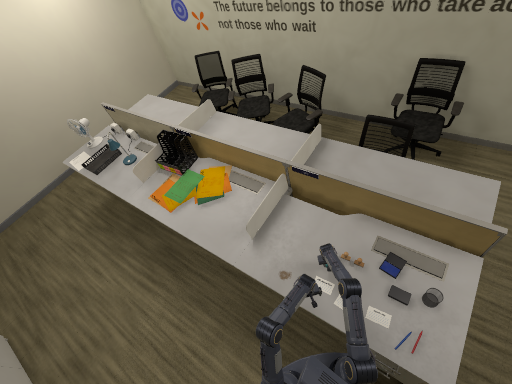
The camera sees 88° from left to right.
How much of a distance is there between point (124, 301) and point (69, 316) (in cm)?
62.0

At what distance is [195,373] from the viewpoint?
224.3 centimetres

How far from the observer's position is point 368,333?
59.65 inches

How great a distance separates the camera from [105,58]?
423.4cm

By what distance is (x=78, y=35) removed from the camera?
3851 mm

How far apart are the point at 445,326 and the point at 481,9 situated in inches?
98.92

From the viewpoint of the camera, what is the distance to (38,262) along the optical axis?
336.8 cm

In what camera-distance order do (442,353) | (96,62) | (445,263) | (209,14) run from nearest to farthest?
(442,353) < (445,263) < (209,14) < (96,62)

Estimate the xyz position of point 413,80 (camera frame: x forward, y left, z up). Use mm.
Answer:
(2791, -1647, 1166)

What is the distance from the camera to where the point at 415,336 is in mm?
1460

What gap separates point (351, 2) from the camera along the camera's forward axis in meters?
2.695

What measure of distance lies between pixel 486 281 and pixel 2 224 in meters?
5.799

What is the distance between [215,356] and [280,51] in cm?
360.1

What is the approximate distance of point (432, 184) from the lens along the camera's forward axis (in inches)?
78.86

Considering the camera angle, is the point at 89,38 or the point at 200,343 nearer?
the point at 200,343

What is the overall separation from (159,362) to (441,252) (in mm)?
2411

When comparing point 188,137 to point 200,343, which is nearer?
point 200,343

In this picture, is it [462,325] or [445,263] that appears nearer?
[462,325]

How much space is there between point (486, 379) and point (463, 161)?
2081mm

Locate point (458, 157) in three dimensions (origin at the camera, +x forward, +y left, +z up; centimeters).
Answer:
(298.1, -226.2, 38.5)

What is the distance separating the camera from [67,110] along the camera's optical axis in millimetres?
4048

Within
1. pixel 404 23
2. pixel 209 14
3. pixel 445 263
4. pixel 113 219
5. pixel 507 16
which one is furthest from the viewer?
pixel 209 14

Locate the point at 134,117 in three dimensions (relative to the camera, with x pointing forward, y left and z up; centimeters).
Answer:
(312.4, 142.3, 87.2)
